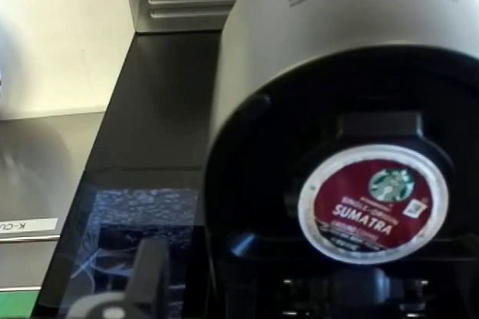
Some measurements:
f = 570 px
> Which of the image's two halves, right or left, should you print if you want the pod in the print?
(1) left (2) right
(2)
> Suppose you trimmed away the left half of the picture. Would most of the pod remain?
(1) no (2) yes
(2)
